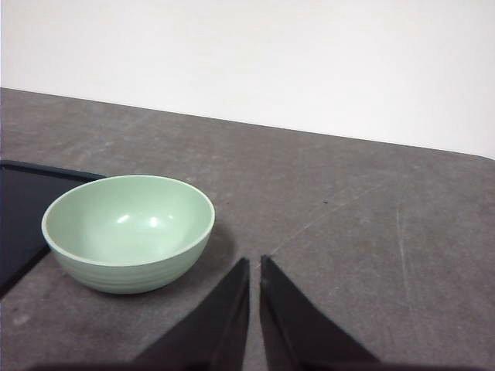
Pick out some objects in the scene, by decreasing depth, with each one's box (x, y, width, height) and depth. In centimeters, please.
1. black tray: [0, 160, 104, 138]; 40.1 cm
2. light green bowl: [42, 175, 172, 119]; 35.5 cm

